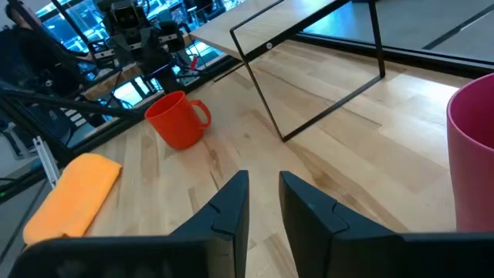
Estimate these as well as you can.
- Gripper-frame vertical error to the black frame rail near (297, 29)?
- Up 7cm.
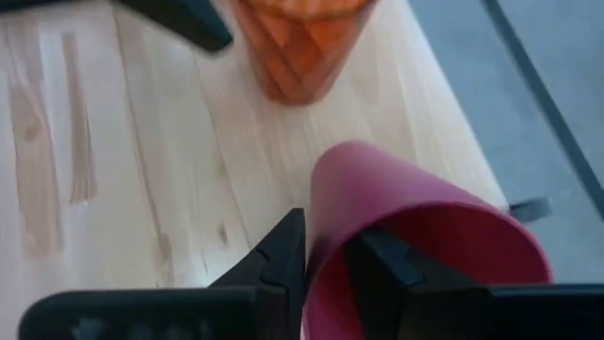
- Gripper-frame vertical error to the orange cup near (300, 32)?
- Up 7cm.
